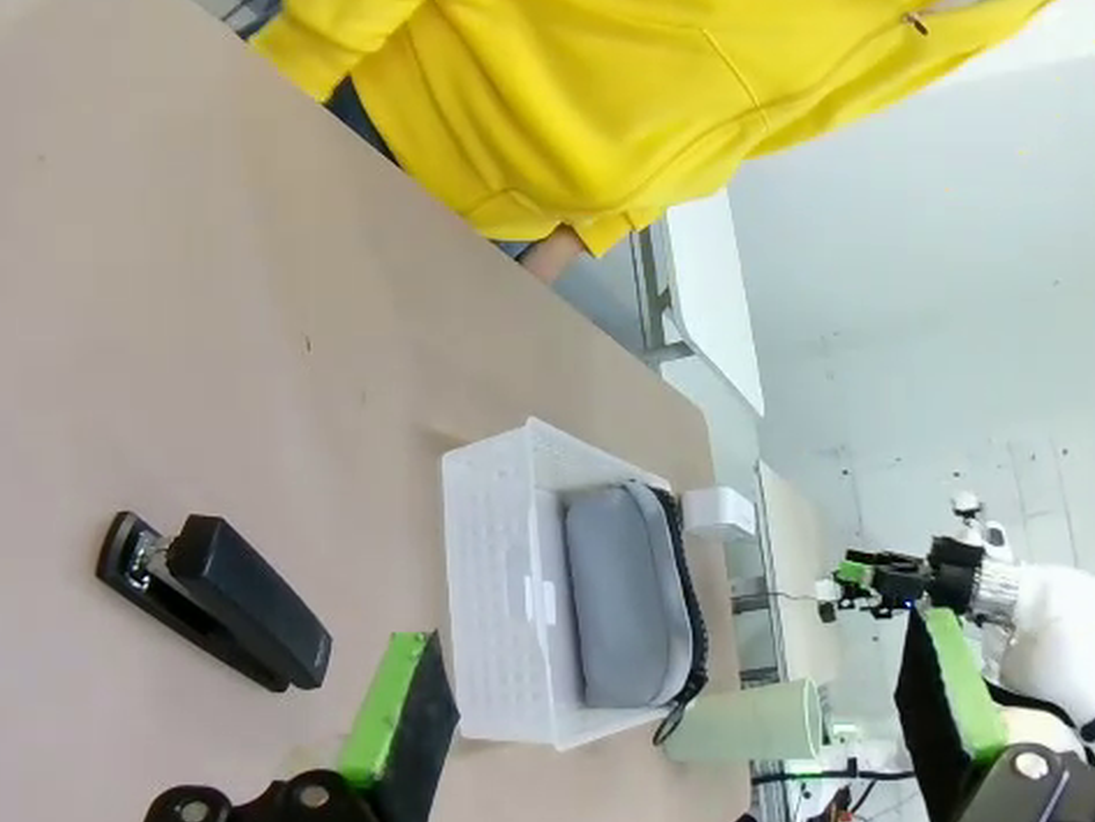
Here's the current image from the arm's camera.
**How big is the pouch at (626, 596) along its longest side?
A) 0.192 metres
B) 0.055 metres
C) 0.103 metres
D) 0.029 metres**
A

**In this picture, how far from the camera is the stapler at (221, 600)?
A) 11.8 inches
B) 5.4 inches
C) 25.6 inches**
A

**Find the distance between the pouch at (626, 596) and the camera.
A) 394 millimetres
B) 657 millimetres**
B

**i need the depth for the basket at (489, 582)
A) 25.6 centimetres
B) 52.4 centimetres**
B

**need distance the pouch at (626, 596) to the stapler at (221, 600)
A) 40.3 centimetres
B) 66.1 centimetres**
A

